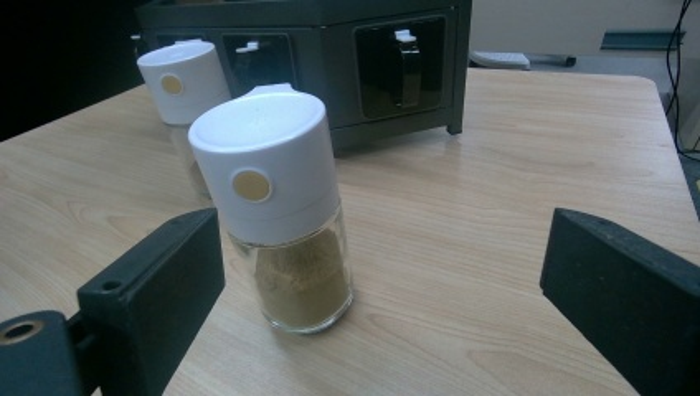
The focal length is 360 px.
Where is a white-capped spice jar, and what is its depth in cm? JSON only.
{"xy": [276, 205], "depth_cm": 15.0}
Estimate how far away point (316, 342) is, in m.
0.211
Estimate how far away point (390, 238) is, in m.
0.275
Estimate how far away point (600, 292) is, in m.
0.079
